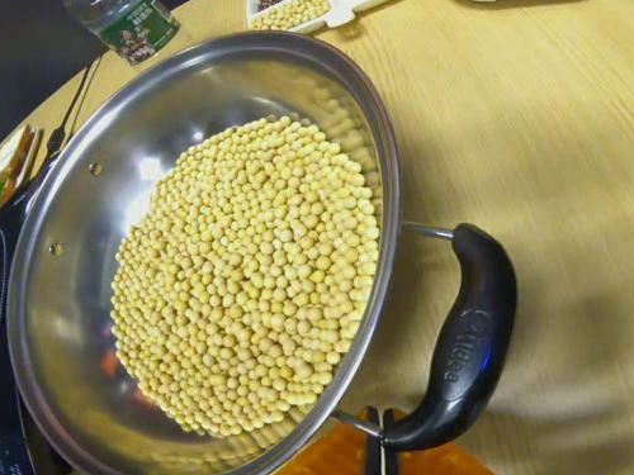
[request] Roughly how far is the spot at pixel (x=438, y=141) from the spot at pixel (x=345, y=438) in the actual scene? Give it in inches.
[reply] About 6.5 in apart.
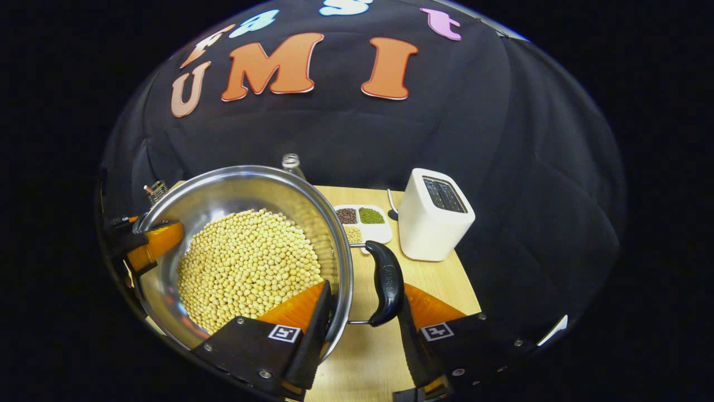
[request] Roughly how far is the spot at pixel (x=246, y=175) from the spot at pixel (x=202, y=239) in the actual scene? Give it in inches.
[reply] About 4.5 in apart.
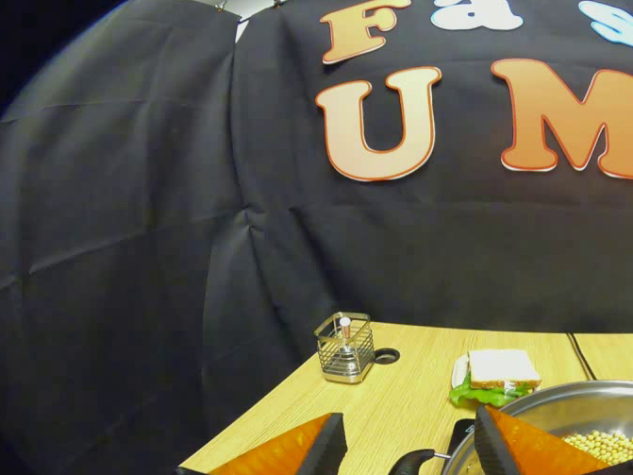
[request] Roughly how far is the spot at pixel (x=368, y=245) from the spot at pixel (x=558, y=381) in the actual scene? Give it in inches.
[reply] About 19.2 in apart.
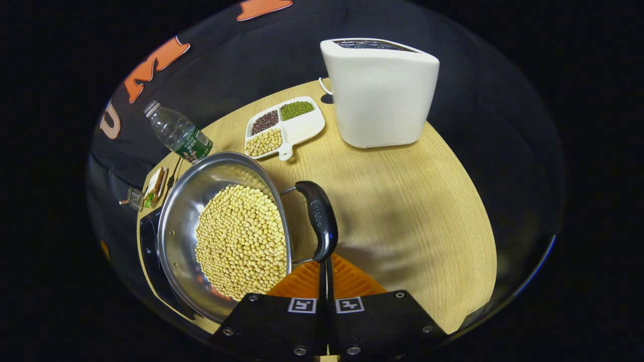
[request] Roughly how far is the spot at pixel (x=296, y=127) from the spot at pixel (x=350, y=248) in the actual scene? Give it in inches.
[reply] About 8.0 in apart.
